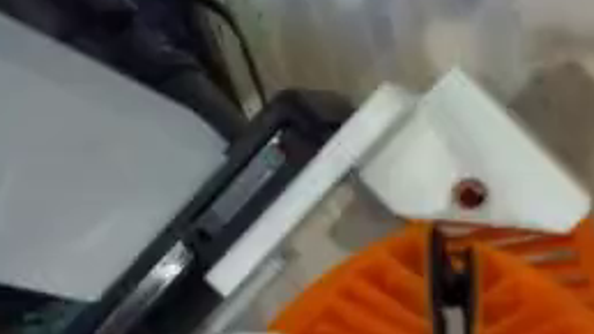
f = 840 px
I'd like to know which is nearer the camera: the spot at (120, 109) or the spot at (450, 3). Answer: the spot at (120, 109)
Next: the spot at (298, 153) or the spot at (429, 42), which is closer to the camera? Answer: the spot at (298, 153)
Which sits closer to the camera, the spot at (282, 97) or the spot at (588, 88), in this frame? Answer: the spot at (282, 97)
Roughly how far is the spot at (429, 42) from the spot at (298, 153) in the actual scene? Answer: 192 mm
Is the gap between the camera and the spot at (199, 307) smaller than 500 mm? Answer: yes
Between the spot at (120, 109) and the spot at (282, 97), what's the distance? Answer: 41 mm
Tell me the distance between the spot at (199, 307) and the spot at (588, 88). Answer: 210 mm
